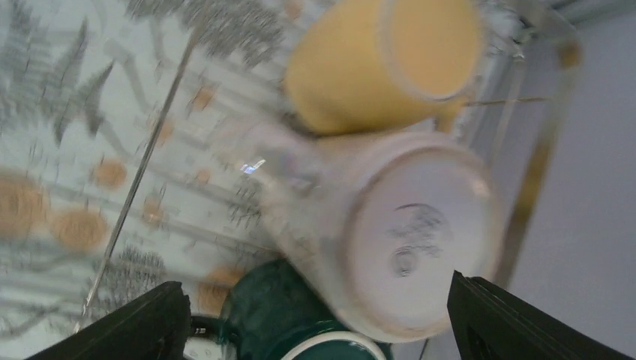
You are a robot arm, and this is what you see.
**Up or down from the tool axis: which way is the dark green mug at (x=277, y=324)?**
Down

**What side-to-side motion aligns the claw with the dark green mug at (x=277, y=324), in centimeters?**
2.3 centimeters left

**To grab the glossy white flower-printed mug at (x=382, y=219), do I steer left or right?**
Right

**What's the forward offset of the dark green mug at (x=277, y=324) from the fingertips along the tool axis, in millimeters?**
Approx. 39 millimeters

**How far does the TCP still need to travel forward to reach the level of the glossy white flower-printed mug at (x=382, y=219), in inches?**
Approx. 1.2 inches

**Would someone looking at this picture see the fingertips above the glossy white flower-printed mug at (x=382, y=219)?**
No

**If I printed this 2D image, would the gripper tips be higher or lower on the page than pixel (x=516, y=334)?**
Higher

